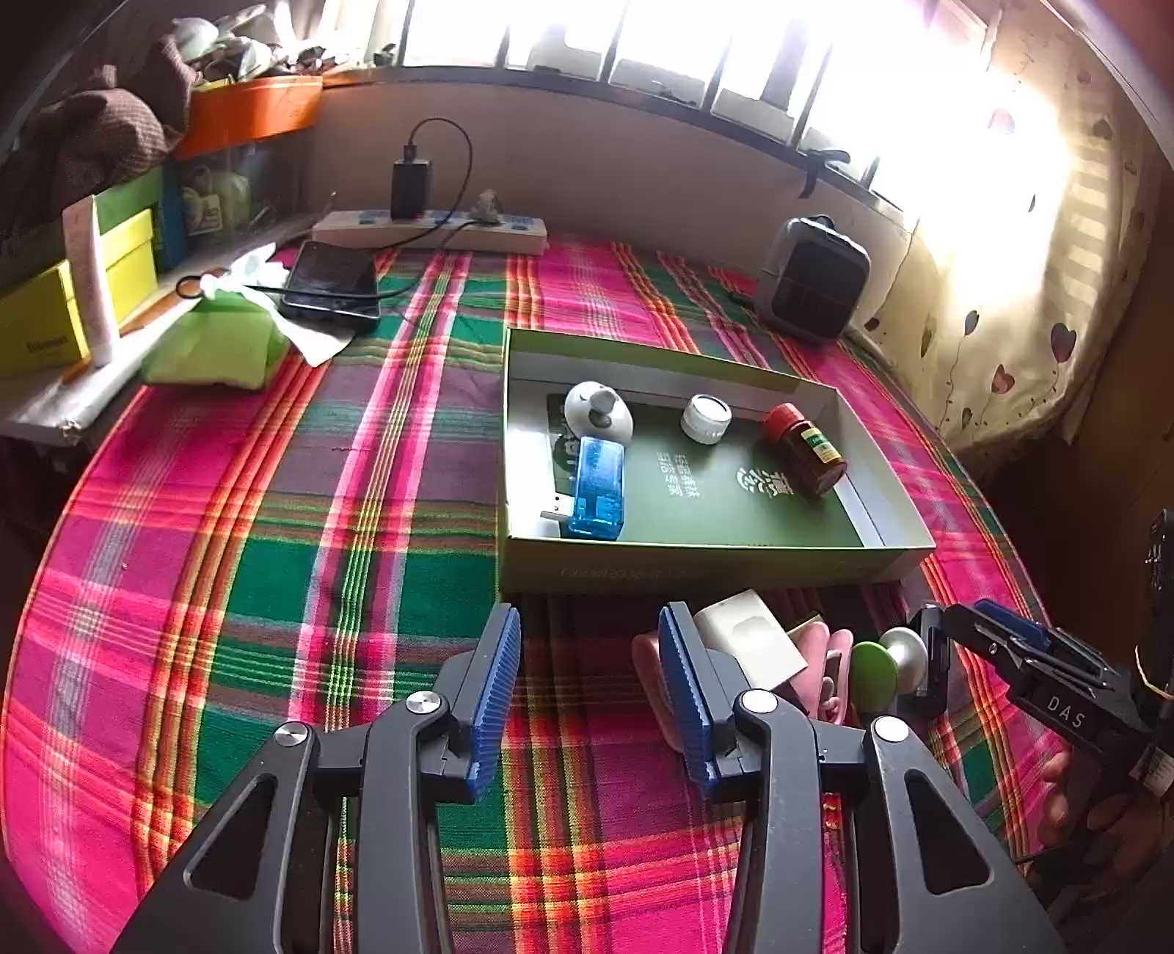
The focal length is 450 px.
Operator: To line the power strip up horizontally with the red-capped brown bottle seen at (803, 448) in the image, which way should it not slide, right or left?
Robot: left
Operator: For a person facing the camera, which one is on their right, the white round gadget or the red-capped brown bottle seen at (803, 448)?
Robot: the white round gadget
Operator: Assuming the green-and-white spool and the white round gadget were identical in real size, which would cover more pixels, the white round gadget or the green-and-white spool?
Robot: the green-and-white spool
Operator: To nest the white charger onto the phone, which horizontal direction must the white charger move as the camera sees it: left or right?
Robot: left
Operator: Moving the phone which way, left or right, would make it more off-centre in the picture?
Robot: left
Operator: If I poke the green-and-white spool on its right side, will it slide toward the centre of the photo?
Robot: yes
